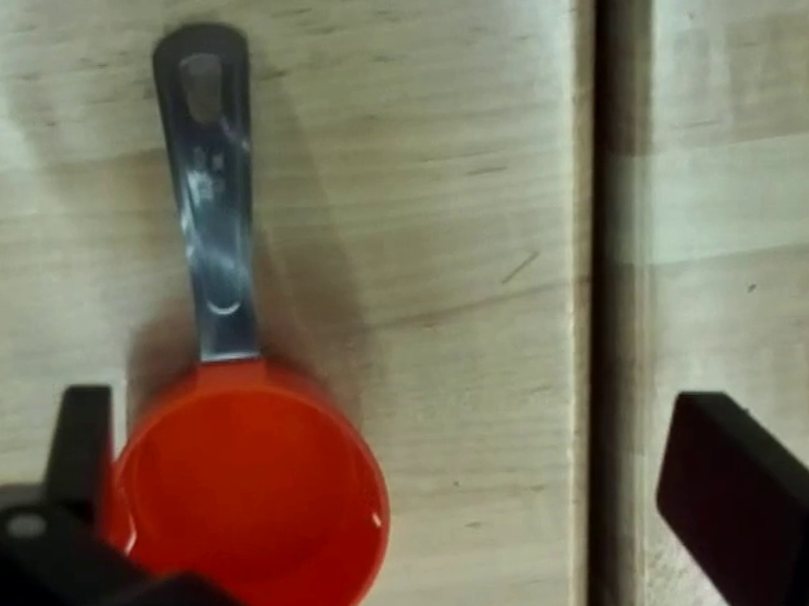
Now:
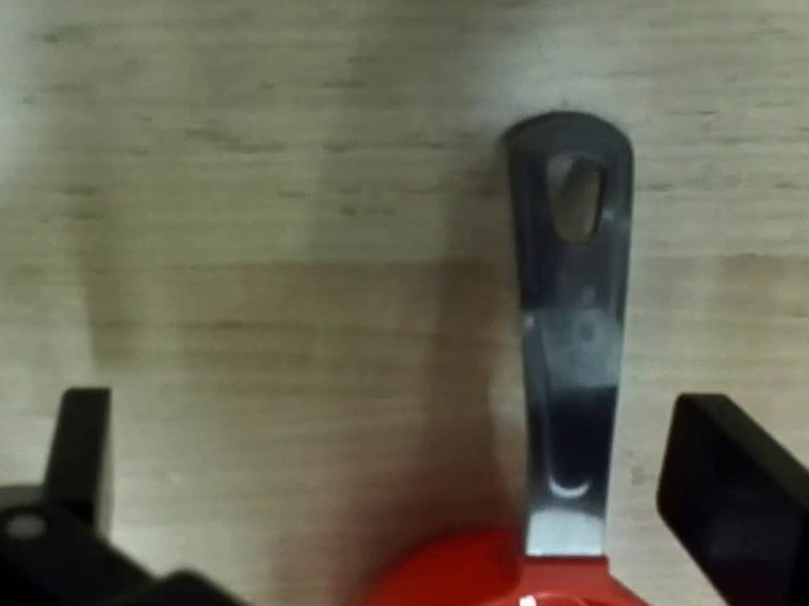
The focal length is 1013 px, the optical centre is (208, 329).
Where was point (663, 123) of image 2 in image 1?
[270, 24]
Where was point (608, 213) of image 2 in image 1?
[232, 101]
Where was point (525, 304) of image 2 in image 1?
[176, 178]
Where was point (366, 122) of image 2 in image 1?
[47, 54]
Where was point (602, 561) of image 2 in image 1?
[259, 360]
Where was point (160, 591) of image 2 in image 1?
on the gripper
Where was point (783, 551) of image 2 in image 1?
on the gripper
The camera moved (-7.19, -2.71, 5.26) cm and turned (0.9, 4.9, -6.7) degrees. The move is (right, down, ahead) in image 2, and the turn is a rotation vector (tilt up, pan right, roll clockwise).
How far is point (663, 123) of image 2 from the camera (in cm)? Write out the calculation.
Same point in image 1: (270, 24)
Lens distortion: small
Corrected for the turn = (270, 24) rotated by (-0.9, -4.9, 6.7) degrees = (217, 46)
Parallax in x = 217 - 663 = -446 px
Pixels from centre = 217 - 208 = 9 px
Depth = (focal length * move right - pixels from centre * move ahead) / parallax = (1013 * (-7.19) - 9 * 5.26) / (-446) = (-7283.47 - 47.34) / (-446) = -7330.81 / (-446) = 16.4 cm
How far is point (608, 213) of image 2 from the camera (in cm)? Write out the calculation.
Same point in image 1: (232, 101)
Lens distortion: small
Corrected for the turn = (232, 101) rotated by (-0.9, -4.9, 6.7) degrees = (171, 117)
Parallax in x = 171 - 608 = -437 px
Pixels from centre = 171 - 208 = -37 px
Depth = (focal length * move right - pixels from centre * move ahead) / parallax = (1013 * (-7.19) - (-37) * 5.26) / (-437) = (-7283.47 - (-194.62)) / (-437) = -7088.85 / (-437) = 16.2 cm
